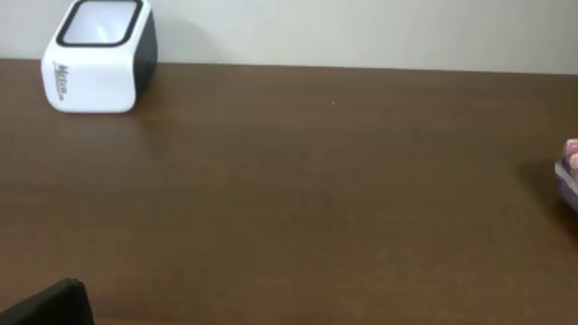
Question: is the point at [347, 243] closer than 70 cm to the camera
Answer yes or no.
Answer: yes

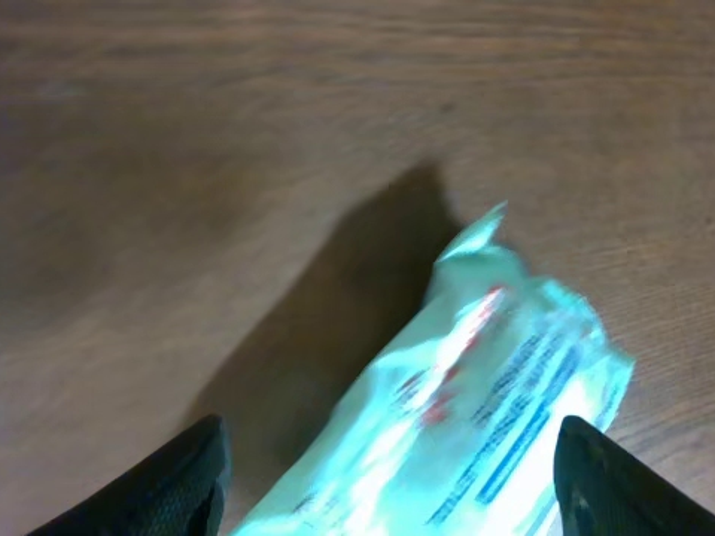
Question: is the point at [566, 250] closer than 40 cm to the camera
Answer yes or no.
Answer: yes

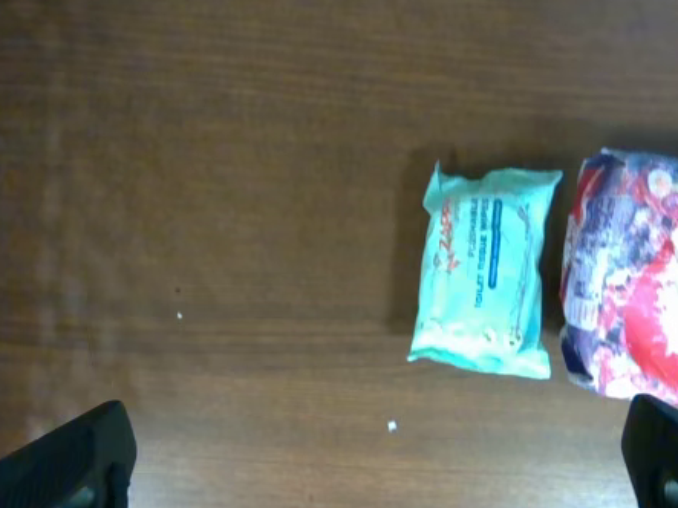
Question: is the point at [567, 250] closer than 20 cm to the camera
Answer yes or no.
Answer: no

